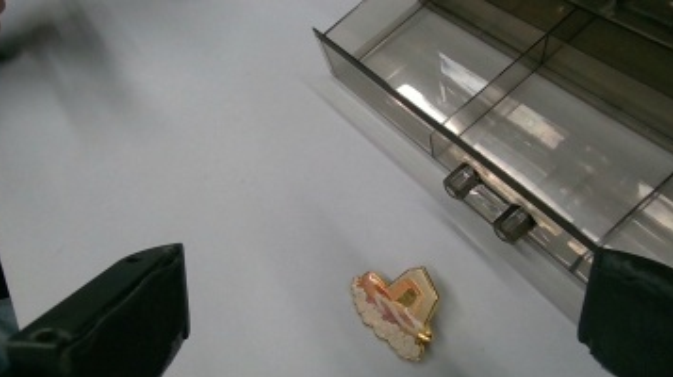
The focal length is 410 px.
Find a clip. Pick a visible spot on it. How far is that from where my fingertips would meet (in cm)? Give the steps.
Where the fingertips would meet: at (373, 250), depth ≈ 11.2 cm
Clip: at (394, 306), depth ≈ 15.2 cm
Forward = object depth - fingertip depth = 15.2 - 11.2 = 4.0 cm
Right of the fingertips ≈ 1.1 cm
Down from the fingertips ≈ 2.3 cm
Total distance = sqrt(forward^2 + right^2 + down^2) = sqrt(4.0^2 + 1.1^2 + 2.3^2) = 4.7 cm
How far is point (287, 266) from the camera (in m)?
0.179
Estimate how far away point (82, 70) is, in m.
0.286
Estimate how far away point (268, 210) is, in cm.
19.4
